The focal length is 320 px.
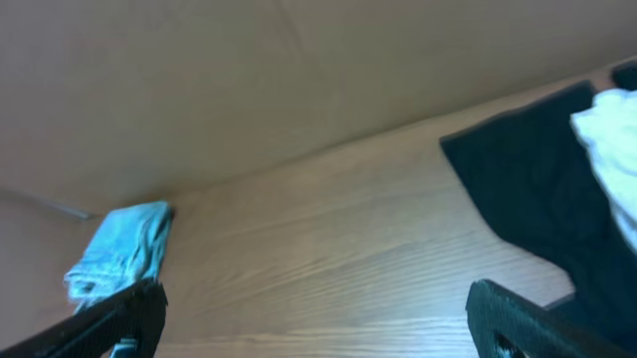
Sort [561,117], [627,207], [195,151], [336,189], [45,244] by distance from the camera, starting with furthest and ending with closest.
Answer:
[45,244] > [195,151] > [336,189] > [561,117] > [627,207]

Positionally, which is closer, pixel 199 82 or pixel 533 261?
pixel 533 261

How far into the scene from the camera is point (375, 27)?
496 mm

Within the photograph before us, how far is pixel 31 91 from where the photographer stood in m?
0.55

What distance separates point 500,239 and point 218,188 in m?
0.63

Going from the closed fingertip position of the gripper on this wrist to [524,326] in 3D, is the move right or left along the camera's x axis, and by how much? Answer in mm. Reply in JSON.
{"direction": "right", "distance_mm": 46}

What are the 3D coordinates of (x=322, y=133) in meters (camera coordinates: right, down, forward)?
(0.016, -0.095, 0.705)

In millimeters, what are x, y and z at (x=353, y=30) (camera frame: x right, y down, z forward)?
(59, -228, 498)

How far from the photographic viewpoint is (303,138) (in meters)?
0.71

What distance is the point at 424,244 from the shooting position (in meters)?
0.54

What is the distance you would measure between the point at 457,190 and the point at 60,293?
1045 millimetres

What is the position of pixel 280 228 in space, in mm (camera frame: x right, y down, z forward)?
(-74, 107, 681)

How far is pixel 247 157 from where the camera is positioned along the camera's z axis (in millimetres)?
757

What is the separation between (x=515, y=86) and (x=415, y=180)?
10.72 inches

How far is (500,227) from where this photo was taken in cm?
49.9

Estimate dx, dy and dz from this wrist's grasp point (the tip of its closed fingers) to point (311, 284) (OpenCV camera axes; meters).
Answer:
(-0.008, 0.160, 0.489)

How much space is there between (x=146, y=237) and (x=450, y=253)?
0.67 m

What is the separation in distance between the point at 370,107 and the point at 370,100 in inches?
0.76

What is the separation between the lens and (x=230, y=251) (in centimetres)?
70.5

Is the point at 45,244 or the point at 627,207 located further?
the point at 45,244

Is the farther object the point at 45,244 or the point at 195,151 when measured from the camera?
the point at 45,244

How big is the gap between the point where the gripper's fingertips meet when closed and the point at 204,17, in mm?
475

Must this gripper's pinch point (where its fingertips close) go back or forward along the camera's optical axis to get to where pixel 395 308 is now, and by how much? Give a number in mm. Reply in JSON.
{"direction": "forward", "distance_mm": 409}

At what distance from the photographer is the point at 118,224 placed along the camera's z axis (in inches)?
32.91

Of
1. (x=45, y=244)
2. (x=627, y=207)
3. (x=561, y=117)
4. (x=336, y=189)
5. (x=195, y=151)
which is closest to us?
(x=627, y=207)

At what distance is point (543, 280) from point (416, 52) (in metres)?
0.40

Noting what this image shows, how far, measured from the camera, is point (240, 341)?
22.99 inches
